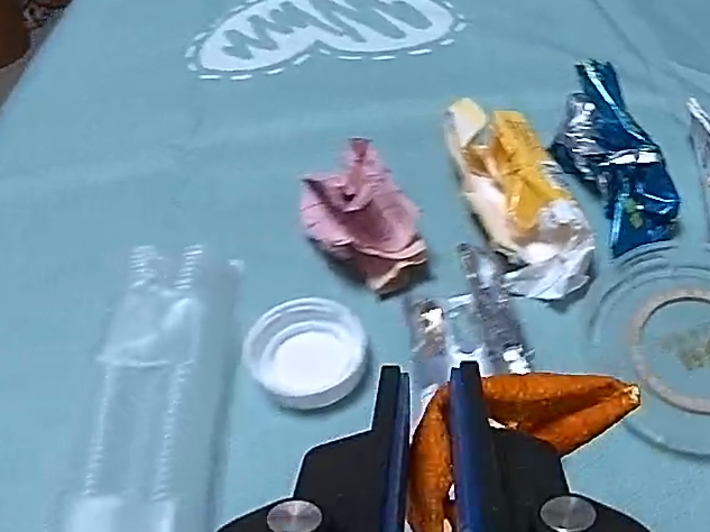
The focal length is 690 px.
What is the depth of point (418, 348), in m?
0.231
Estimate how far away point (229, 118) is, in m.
0.338
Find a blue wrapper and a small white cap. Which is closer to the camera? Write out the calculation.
Blue wrapper: at (605, 148), depth ≈ 28.1 cm
Small white cap: at (305, 350), depth ≈ 22.7 cm
Compare the depths: 22.7 < 28.1
Answer: small white cap
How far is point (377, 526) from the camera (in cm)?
7.8
